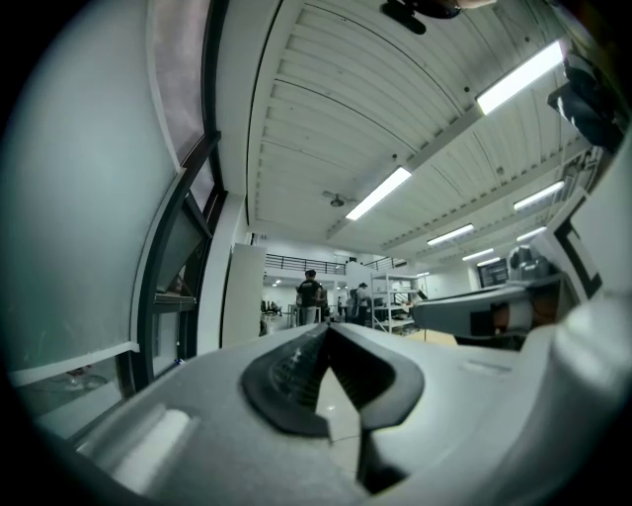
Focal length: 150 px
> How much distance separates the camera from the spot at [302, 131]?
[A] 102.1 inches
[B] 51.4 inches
B
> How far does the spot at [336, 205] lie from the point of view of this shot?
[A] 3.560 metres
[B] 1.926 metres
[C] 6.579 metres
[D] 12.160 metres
B
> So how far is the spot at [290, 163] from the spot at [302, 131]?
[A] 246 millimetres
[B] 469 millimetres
B
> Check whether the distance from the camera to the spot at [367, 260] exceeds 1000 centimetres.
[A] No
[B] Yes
A
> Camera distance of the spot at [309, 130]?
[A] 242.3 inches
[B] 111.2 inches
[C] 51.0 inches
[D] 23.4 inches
C
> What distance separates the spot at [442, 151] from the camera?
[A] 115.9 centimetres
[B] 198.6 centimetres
A
